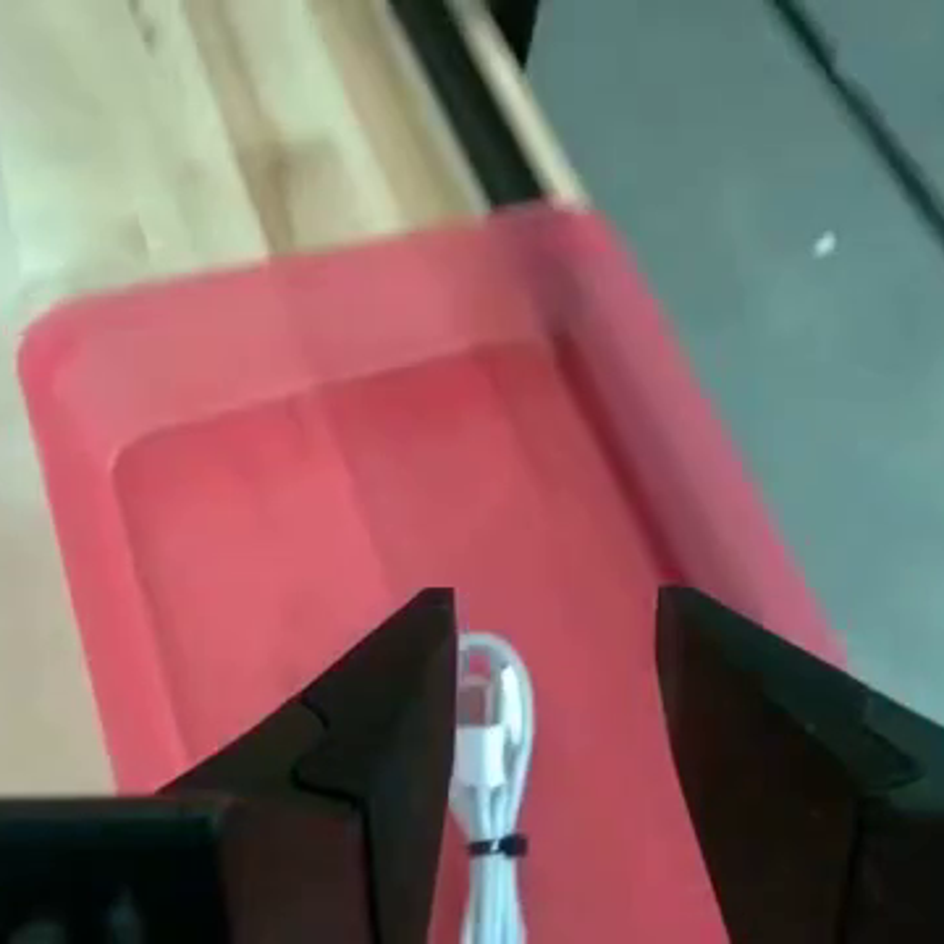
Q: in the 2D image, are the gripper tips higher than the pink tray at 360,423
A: No.
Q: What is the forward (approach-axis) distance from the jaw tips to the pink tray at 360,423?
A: Still 20.3 cm.
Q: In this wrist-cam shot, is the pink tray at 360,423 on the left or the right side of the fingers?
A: Left!
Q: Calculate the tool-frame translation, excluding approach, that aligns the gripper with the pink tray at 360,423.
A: Move the gripper 5.5 cm to the left and 3.7 cm down.
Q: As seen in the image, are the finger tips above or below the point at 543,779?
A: In the image, the finger tips are above the point at 543,779.
